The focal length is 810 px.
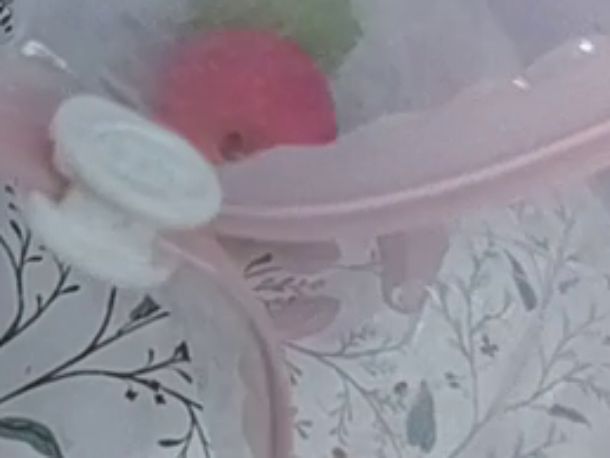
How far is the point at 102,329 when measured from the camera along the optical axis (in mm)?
272

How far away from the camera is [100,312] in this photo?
0.275 metres

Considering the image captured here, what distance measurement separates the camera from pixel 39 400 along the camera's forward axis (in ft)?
0.816

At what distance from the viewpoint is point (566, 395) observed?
0.372 meters

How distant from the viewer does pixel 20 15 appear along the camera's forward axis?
0.303 meters

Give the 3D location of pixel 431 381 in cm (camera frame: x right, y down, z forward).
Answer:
(5.5, 6.6, 34.3)

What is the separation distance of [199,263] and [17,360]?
0.204 m

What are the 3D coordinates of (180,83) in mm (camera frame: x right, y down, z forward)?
(-52, -62, 335)

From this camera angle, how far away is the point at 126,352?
273 mm

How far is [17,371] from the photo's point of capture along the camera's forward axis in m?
0.248

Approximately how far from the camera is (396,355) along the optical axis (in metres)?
0.338

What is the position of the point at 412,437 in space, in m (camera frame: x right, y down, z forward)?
(0.046, 0.086, 0.325)

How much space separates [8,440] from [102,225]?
203mm

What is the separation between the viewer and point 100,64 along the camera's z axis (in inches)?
12.53
